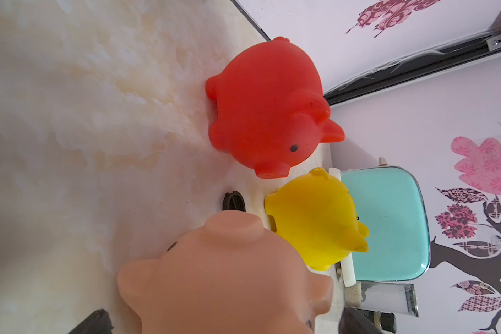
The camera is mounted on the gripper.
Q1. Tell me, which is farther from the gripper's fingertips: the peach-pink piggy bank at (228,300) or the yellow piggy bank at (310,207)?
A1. the yellow piggy bank

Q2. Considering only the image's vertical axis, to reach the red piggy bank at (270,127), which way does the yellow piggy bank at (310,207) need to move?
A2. up

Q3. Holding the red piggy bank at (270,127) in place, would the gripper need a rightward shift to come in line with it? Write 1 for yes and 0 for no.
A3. 1

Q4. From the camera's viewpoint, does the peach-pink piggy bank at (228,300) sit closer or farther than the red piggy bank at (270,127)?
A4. closer

